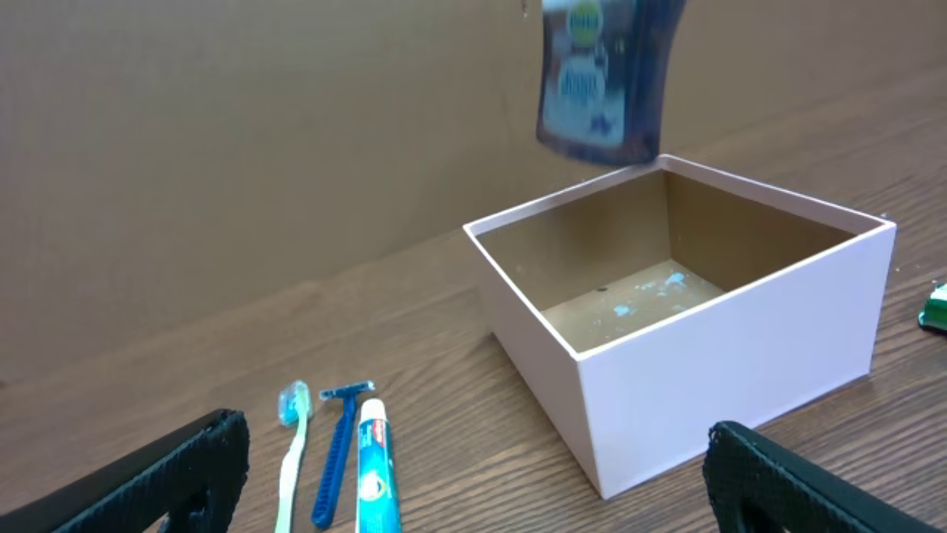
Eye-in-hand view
<question>Determine the vertical component, in the gripper camera image, of the bottle at x=607, y=36's offset from the gripper's pointing line. (in centimetres) Tell me briefly.</question>
<answer>Looks like 7.1 cm up.</answer>
<question>How much farther forward along the gripper's axis is the bottle at x=607, y=36 than the fingertips in centimetres? Tell me briefly.</question>
<answer>About 20.4 cm.</answer>
<question>Tell me whether the bottle at x=607, y=36 is left or right of the end effector. Tell me briefly.</question>
<answer>right</answer>
